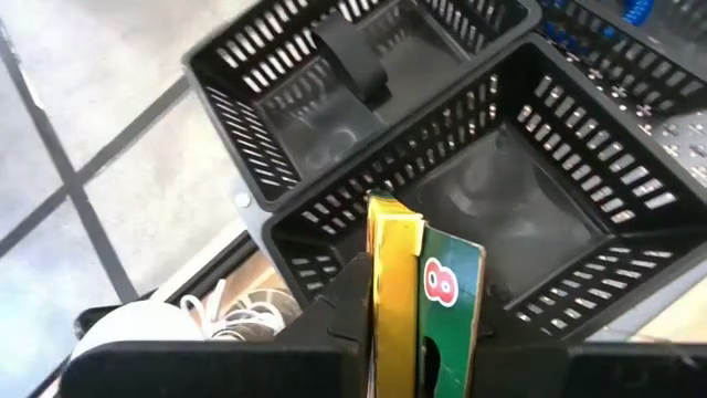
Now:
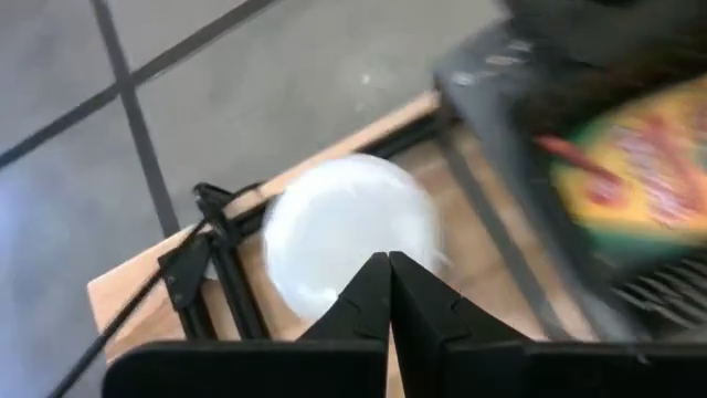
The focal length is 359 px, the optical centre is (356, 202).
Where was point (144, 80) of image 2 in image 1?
[89, 176]
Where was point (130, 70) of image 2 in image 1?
[76, 169]
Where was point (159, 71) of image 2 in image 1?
[103, 164]
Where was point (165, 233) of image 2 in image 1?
hidden
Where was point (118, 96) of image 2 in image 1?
[68, 197]
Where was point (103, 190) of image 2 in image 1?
[65, 294]
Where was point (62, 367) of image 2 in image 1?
out of view
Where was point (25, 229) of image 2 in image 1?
out of view
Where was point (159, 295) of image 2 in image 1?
out of view
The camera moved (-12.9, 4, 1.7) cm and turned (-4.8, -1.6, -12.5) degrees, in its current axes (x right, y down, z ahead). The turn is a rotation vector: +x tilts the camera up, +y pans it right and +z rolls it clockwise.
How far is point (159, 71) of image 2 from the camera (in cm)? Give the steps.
In image 1: (103, 164)
Lens distortion: small
Without the rotation = (103, 164) rotated by (4.8, 1.6, 12.5) degrees = (130, 81)
Parallax in x = 130 - 159 = -29 px
Pixels from centre = 130 - 356 = -226 px
Depth = (focal length × move right - pixels from centre × move ahead) / parallax = (359 × (-12.9) - (-226) × 1.7) / (-29) = (-4631.1 - (-384.2)) / (-29) = -4246.9 / (-29) = 146.4 cm
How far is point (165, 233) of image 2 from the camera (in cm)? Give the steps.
In image 1: hidden, so can't triangulate
Estimated depth ≈ 132.7 cm
